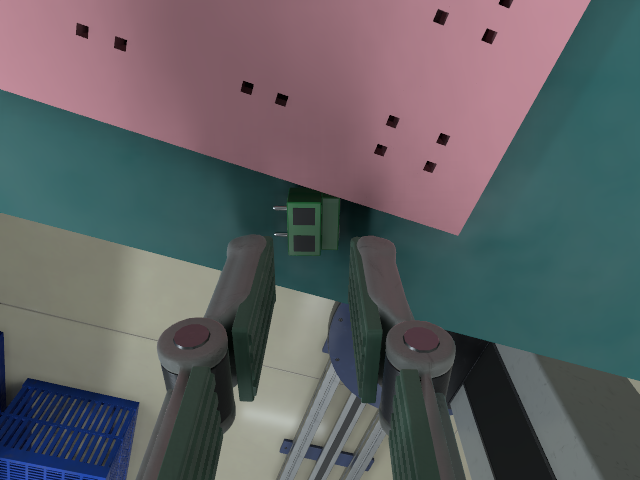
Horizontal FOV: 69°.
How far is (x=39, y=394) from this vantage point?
130.4cm

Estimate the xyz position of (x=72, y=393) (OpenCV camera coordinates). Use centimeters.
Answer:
(-71.1, 44.1, 132.9)

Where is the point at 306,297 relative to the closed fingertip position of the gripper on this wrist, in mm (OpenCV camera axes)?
(-31, 129, 1038)

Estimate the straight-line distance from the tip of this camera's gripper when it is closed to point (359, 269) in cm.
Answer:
1.8

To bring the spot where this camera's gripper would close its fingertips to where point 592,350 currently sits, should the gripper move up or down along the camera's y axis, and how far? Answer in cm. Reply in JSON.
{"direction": "down", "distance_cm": 2.9}

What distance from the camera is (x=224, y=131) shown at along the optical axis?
0.135 metres

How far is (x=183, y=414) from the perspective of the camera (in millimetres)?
84

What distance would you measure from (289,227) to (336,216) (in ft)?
0.052

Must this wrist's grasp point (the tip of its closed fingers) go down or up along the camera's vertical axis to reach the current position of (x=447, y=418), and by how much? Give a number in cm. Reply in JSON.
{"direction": "down", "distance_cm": 1.9}

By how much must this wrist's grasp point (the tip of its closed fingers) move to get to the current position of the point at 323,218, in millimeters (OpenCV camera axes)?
(4, -24, 18)

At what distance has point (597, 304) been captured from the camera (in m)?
0.179

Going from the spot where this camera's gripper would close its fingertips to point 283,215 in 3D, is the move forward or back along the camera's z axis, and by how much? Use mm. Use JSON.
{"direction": "forward", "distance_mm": 27}

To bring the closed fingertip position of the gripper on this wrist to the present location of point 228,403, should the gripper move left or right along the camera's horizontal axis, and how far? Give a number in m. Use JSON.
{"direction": "left", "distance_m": 0.018}

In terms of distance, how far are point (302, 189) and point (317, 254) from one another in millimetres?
22

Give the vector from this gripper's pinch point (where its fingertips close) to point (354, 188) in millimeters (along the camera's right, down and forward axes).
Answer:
(13, -33, 8)

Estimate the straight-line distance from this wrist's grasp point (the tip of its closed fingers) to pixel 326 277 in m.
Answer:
0.040

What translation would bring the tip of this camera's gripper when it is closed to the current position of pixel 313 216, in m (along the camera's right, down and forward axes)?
(0.001, -0.024, 0.013)

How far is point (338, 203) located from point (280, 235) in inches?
0.92

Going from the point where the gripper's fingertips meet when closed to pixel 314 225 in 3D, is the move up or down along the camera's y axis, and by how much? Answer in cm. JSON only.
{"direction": "up", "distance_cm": 2.1}

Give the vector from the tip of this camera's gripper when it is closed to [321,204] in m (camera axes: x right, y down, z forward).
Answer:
(0.003, -0.028, 0.016)
